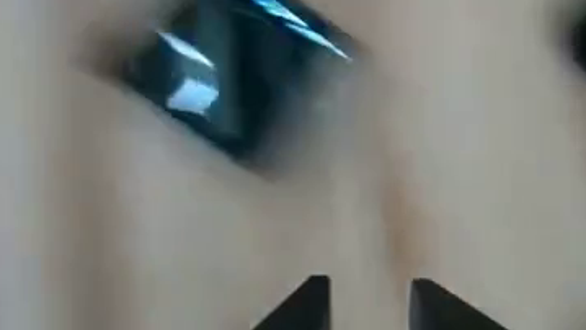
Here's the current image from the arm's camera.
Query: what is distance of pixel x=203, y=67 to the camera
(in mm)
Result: 188mm
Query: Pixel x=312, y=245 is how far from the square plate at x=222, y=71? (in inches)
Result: 2.7in
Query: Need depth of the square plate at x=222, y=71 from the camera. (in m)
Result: 0.188m
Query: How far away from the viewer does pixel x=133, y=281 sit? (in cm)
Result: 17.3cm
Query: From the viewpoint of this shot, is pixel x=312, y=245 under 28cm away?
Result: Yes
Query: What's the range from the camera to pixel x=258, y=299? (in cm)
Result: 17.9cm
